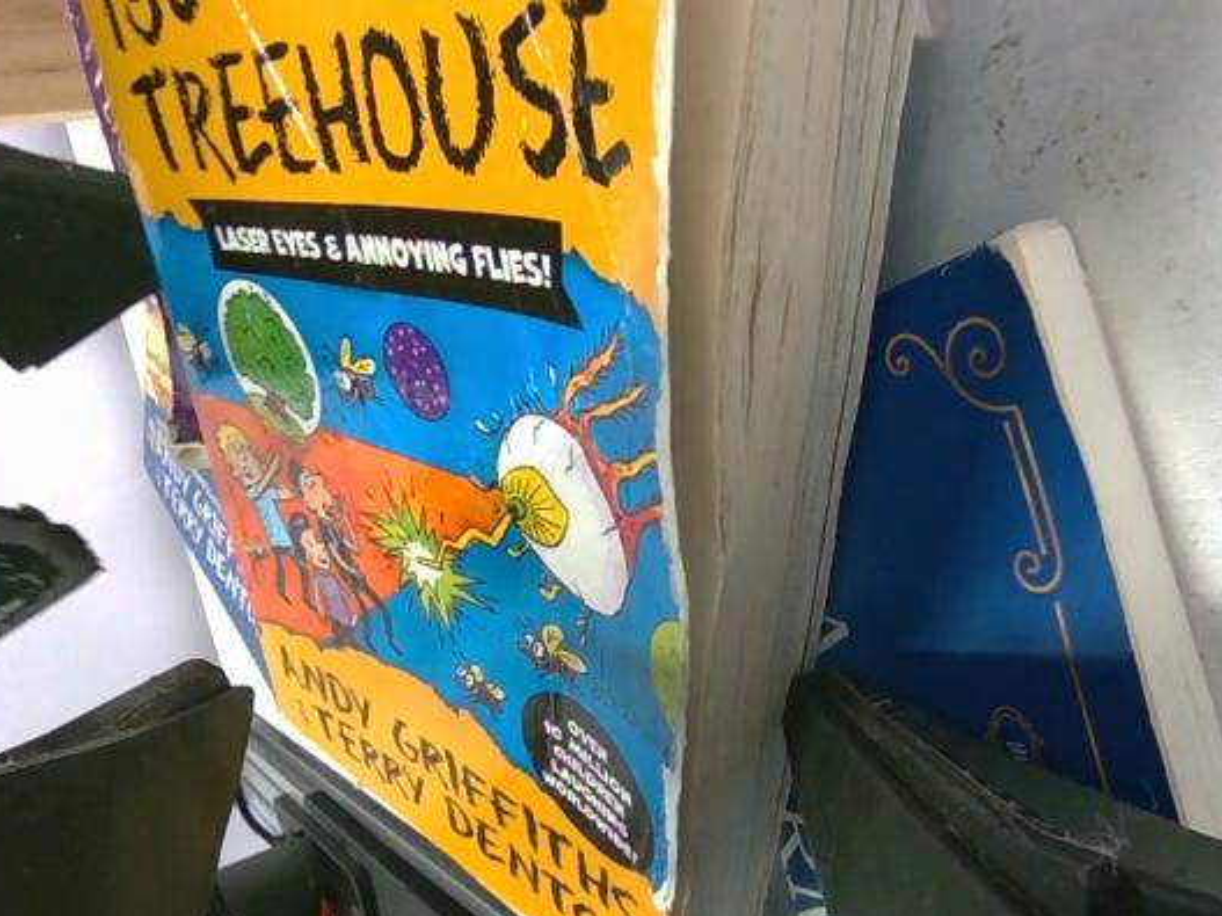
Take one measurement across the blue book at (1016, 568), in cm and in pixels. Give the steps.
Actual size: about 4.4 cm
Edges: (825, 625), (1159, 527)
Size in pixels = sqrt((1159 - 825)^2 + (625 - 527)^2) = 348 px
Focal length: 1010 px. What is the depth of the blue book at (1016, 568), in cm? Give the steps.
Distance from the camera = focal length * actual size / size in pixels = 1010 * 4.4 / 348 = 12.8 cm
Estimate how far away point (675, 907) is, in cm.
14.2
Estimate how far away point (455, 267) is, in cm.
11.8
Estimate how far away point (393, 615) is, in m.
0.173
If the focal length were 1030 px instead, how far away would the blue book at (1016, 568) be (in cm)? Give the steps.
Distance from the camera = focal length * actual size / size in pixels = 1030 * 4.4 / 348 = 13.0 cm
